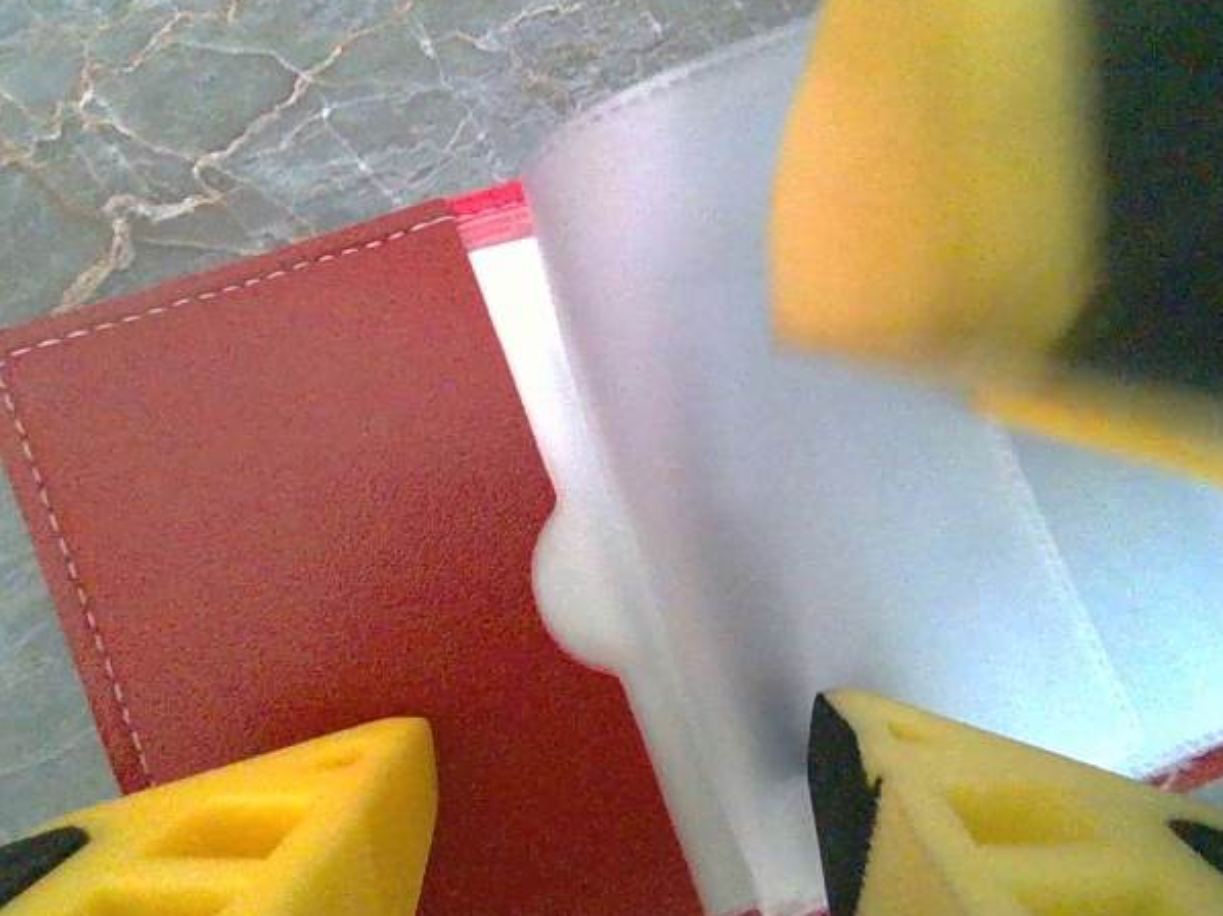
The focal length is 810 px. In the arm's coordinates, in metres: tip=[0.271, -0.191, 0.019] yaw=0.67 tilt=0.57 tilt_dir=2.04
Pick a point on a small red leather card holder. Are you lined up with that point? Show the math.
Small red leather card holder: at (277, 471)
Going straight down, the gripper lands at: (615, 725)
Error right in the image ≈ -0.041 m
Error up in the image ≈ 0.031 m
Image right, in the arm's axes = (cos(yaw), sin(yaw)) = (cos(0.67), sin(0.67)) = (0.784, 0.621)
Image up, in the arm's axes = (-sin(yaw), cos(yaw)) = (-0.621, 0.784)
Move = error right × image right + error up × image up = -0.041 × (0.784, 0.621) + 0.031 × (-0.621, 0.784) = (-0.051, -0.001) m
Target = tip + move = (0.271, -0.191) + (-0.051, -0.001) = (0.220, -0.192) m
Distance to move = √((-0.051)² + (-0.001)²) = 0.051 m
Lined up (within 0.02 m)? 0.051 ≥ 0.02, so no
